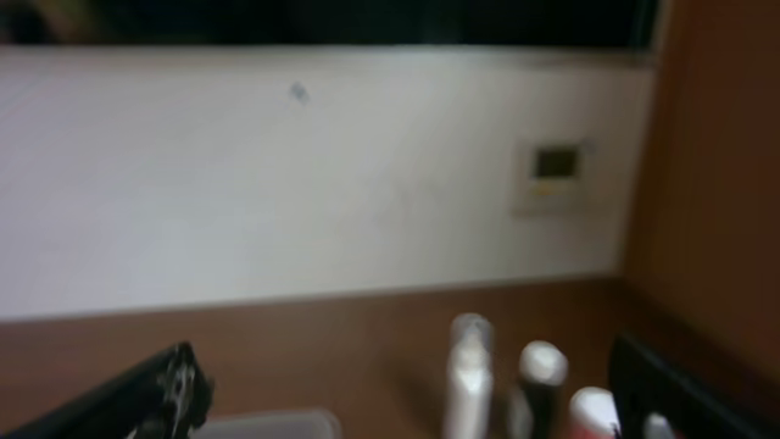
lateral correction for the white cap @ x=542, y=360 = right
fingertip plane to the white cap @ x=542, y=360 = 0.20 m
